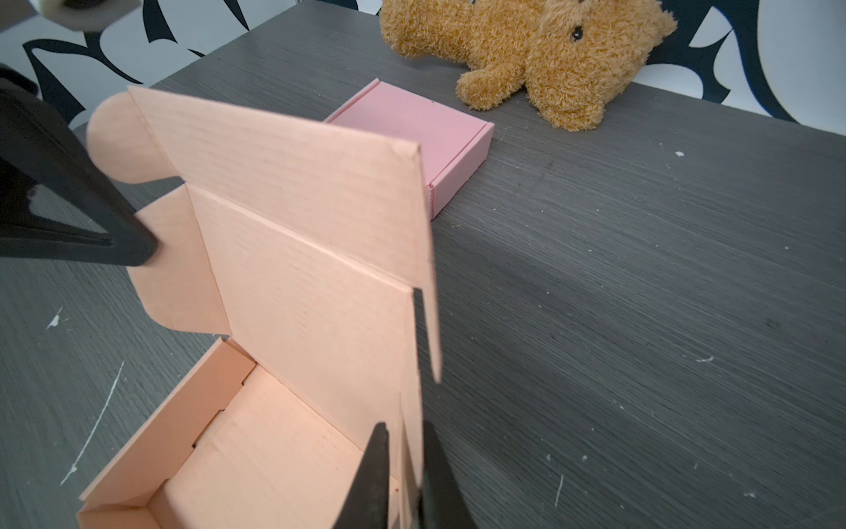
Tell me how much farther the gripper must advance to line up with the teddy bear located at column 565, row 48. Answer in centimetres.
29.9 cm
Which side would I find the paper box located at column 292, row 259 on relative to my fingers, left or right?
Left
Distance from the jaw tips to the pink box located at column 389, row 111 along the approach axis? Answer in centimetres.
29.3 cm
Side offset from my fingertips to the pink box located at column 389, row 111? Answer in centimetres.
Left: 1.2 cm
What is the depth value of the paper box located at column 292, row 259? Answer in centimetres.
11.8 cm
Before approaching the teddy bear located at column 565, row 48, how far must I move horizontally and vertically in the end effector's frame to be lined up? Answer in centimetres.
Right: 16.9 cm; up: 13.8 cm
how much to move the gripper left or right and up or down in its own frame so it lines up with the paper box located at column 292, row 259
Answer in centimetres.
Left: 4.3 cm; up: 3.7 cm
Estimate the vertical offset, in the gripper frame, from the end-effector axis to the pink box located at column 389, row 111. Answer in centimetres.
Up: 8.4 cm
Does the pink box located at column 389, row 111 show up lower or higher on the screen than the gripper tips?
Higher
